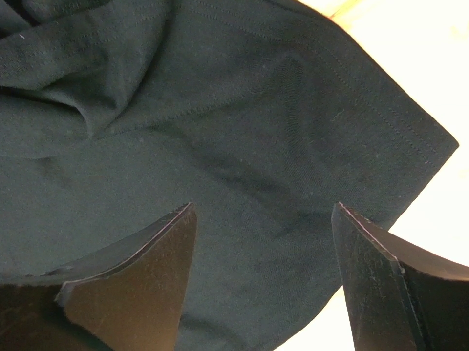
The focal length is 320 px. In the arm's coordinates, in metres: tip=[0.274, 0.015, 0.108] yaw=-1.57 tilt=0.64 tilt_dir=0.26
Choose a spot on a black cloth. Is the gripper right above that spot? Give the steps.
Black cloth: pixel (145, 105)
Spot straight below the gripper: (288, 163)
Gap right in the picture ~ -0.112 m
Gap up in the picture ~ 0.044 m
Picture right, in the arm's axes = (cos(yaw), sin(yaw)) = (cos(-1.57), sin(-1.57)) = (0.001, -1.000)
Picture up, in the arm's axes = (-sin(yaw), cos(yaw)) = (1.000, 0.001)
Move = gap right * picture right + gap up * picture up = -0.112 * (0.001, -1.000) + 0.044 * (1.000, 0.001) = (0.044, 0.112) m
Target = tip + move = (0.274, 0.015) + (0.044, 0.112) = (0.318, 0.127) m
Distance to move = sqrt(0.044**2 + 0.112**2) = 0.120 m
Lined up (within 0.02 m)? 0.120 >= 0.02, so no
